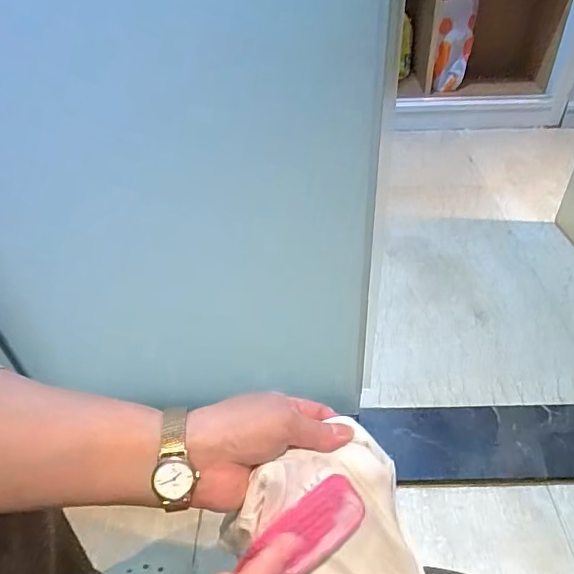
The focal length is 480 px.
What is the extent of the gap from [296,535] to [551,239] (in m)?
1.207

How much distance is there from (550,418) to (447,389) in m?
0.190

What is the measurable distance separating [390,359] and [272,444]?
28.14 inches

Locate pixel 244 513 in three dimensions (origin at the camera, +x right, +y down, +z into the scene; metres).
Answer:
(-0.027, 0.146, 0.311)

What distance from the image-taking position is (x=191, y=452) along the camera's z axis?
0.967 feet

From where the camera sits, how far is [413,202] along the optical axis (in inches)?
54.68

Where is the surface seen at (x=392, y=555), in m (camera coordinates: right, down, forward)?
(0.079, 0.200, 0.354)

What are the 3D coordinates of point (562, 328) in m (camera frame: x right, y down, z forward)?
(0.613, 0.092, 1.031)

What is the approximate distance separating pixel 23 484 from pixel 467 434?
773 millimetres

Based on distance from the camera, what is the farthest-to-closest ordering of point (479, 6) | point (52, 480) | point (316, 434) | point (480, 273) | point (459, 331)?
point (479, 6) > point (480, 273) > point (459, 331) > point (316, 434) > point (52, 480)

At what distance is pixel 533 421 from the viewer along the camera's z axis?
2.839 ft

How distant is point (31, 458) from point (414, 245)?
111.6 centimetres

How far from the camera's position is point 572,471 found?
31.41 inches

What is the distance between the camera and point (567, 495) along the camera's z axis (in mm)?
774

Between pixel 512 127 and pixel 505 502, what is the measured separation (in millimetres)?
1341

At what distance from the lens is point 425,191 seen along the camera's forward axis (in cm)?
142.8

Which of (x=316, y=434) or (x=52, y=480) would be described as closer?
(x=52, y=480)

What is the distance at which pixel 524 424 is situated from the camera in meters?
0.865

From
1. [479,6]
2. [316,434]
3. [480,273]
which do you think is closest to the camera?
[316,434]

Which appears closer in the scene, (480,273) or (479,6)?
(480,273)

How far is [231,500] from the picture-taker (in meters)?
0.307

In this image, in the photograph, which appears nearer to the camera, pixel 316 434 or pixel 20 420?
pixel 20 420

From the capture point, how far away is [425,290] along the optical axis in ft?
3.747
